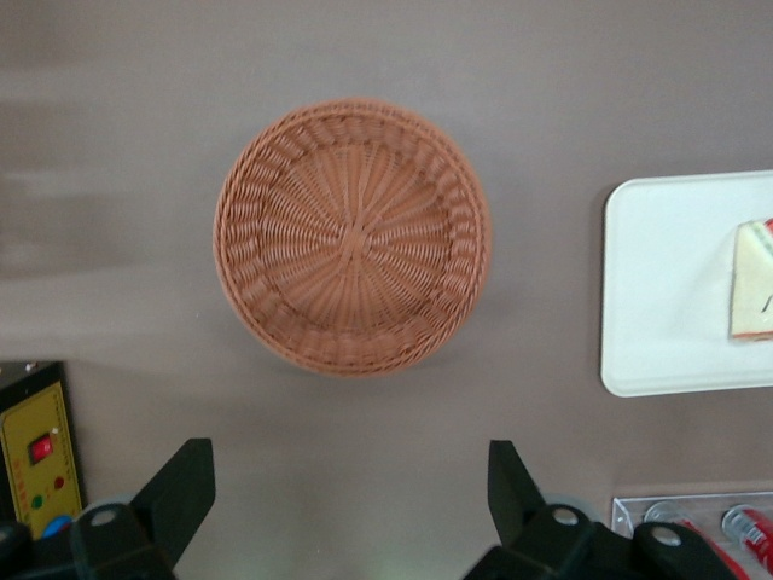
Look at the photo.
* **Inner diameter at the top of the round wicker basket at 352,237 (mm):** 274
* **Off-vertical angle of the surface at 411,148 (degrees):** 29
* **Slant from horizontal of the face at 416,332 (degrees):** 56
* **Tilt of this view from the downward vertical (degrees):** 10
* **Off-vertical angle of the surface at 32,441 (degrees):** 2
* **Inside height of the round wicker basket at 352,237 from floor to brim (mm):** 46
